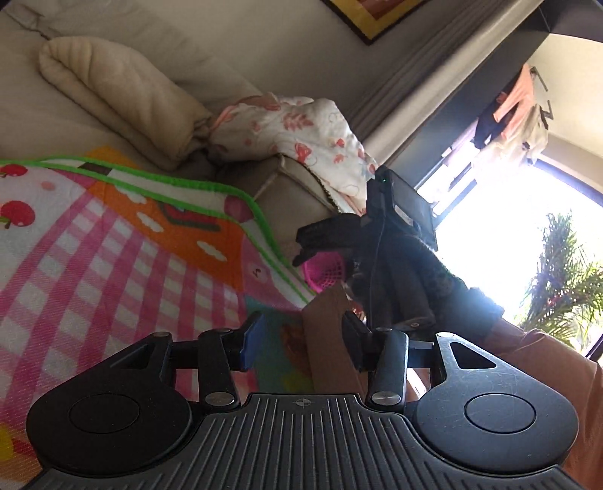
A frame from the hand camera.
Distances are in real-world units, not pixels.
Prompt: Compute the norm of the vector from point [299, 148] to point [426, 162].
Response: 81.1cm

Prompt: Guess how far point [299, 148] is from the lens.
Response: 43.8cm

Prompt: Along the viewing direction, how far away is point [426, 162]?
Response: 103.5cm

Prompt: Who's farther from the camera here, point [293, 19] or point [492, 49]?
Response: point [293, 19]

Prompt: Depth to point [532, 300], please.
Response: 134.2cm

